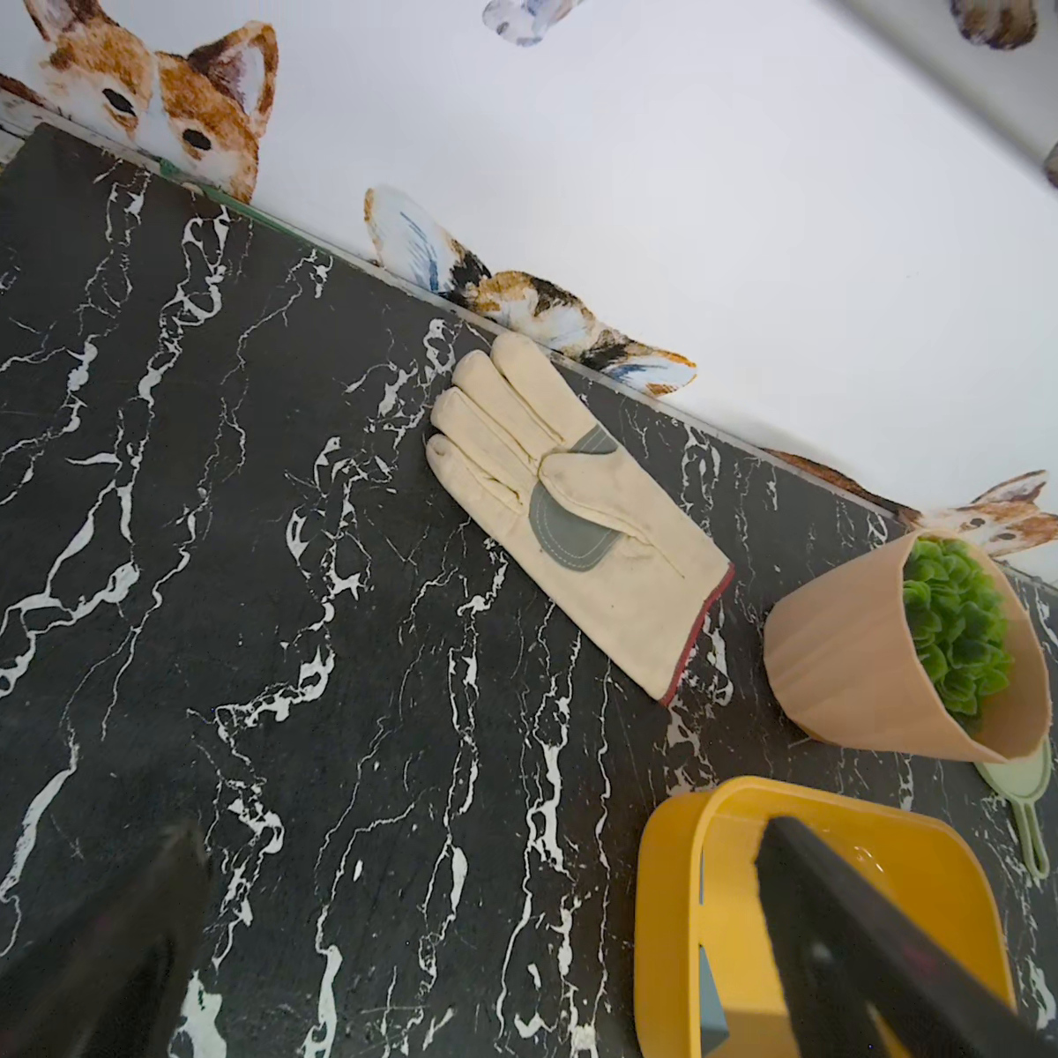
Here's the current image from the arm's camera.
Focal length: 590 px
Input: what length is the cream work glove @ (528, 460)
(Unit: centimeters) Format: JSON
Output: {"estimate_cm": 24.2}
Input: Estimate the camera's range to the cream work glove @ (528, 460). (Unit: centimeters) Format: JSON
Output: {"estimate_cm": 41.0}
